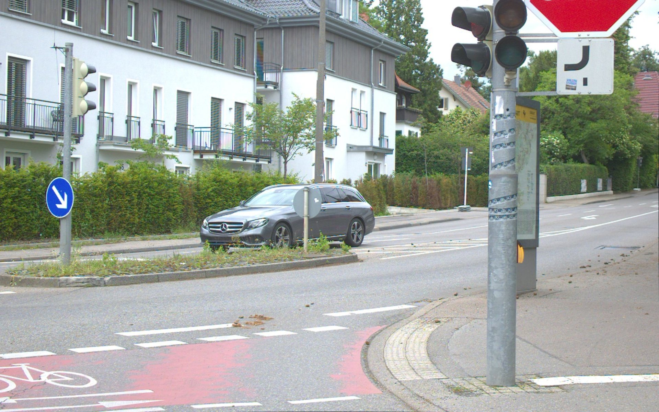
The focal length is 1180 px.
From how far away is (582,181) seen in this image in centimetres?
7970

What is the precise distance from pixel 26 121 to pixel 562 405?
32630mm

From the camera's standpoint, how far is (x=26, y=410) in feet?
25.9

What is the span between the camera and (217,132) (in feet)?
164

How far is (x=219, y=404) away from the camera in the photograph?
8274mm

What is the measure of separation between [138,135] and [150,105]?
1417 mm

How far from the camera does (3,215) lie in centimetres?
2973

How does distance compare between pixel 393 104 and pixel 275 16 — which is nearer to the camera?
pixel 275 16

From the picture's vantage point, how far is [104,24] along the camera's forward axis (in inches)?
1669

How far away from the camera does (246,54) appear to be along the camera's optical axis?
52884 mm

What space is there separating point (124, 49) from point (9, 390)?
35858 millimetres

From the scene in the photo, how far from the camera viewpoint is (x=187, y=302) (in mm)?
14868

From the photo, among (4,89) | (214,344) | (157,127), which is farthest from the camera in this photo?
(157,127)

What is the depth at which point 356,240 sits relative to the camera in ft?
88.5

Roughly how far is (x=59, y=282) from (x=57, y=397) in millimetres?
8291

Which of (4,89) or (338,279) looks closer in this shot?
(338,279)

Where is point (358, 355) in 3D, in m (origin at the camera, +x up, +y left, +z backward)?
(-1.40, -0.28, -10.84)

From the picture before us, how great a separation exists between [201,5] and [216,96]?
12.6 feet

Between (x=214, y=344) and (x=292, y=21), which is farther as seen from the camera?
(x=292, y=21)

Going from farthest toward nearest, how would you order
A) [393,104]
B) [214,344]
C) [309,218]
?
[393,104] → [309,218] → [214,344]

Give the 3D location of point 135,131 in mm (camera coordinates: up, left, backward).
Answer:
(2635, 7210, -44189)

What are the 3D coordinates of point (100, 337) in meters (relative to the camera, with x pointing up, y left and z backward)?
(-1.32, 2.24, -11.57)

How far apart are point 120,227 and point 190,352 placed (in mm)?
22470
